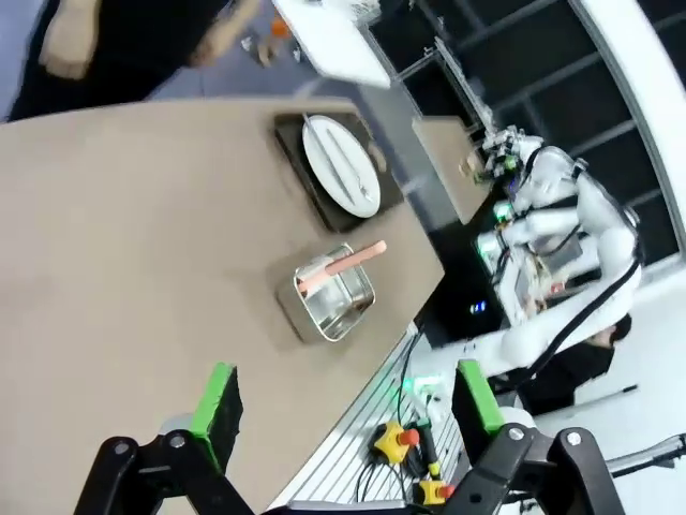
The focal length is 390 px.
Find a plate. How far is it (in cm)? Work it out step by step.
Location: (339, 160)
Opposite edges: (308, 118), (375, 213)
Size in the image = sqrt((375 - 308)**2 + (213 - 118)**2) = 116 px
Actual size ~ 26.5 cm
Depth = focal length * actual size / size in the image = 390 * 26.5 / 116 = 89.1 cm
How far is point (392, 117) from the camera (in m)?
3.90
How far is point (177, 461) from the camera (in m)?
0.09
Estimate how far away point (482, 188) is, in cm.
254.9
